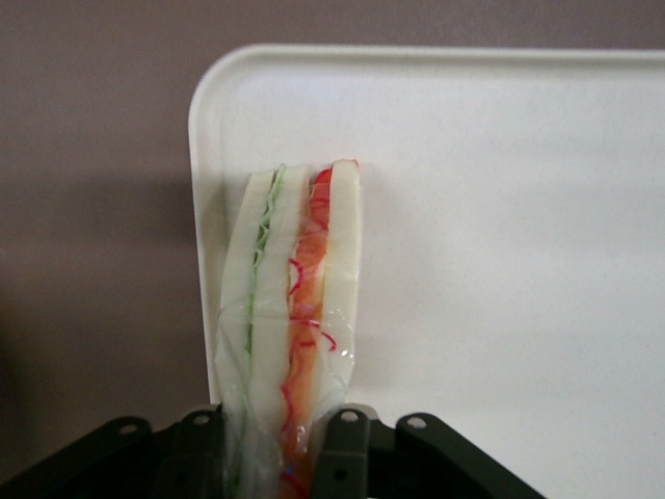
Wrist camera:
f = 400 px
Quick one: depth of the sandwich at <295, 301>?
0.130m
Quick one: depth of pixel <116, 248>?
0.202m
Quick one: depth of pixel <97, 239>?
0.201m
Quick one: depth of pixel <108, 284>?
0.207m
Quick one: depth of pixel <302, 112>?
0.182m
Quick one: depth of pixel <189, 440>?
0.106m
